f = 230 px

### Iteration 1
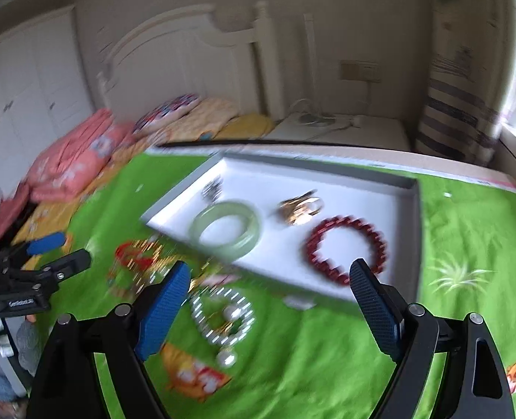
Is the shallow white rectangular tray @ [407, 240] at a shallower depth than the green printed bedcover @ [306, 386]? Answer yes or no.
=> No.
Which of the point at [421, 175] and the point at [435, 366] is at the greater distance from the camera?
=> point at [421, 175]

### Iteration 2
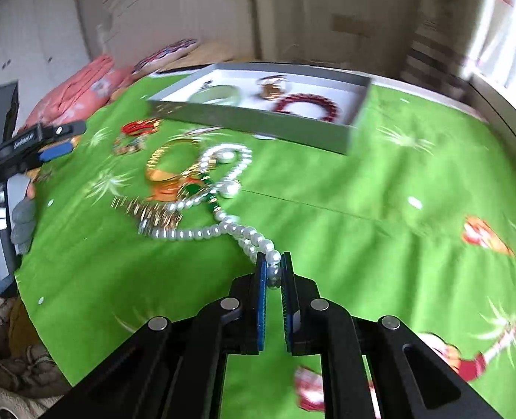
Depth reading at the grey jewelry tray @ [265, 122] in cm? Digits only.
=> 21.6
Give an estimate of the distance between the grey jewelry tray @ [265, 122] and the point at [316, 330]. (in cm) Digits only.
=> 19.5
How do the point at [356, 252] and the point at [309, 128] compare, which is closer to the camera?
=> point at [356, 252]

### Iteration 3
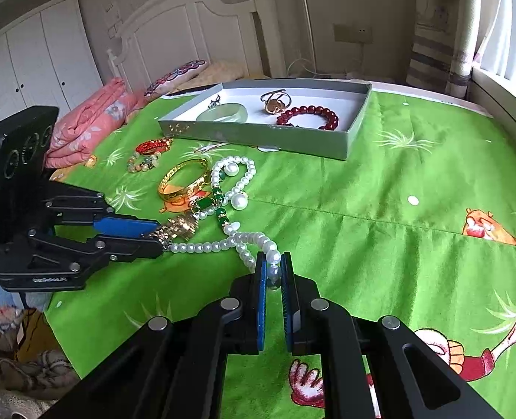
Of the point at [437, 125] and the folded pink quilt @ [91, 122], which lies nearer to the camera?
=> point at [437, 125]
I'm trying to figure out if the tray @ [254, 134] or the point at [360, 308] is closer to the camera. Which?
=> point at [360, 308]
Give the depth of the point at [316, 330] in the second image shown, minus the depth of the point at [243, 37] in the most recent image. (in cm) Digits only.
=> -85.3
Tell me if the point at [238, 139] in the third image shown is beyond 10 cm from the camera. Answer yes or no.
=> Yes.
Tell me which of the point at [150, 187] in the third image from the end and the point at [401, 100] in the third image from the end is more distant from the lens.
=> point at [401, 100] in the third image from the end
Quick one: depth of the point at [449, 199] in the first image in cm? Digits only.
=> 22.2
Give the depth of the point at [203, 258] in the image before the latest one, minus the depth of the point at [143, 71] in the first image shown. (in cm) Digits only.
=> -98.9
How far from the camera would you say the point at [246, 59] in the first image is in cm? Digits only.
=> 88.2
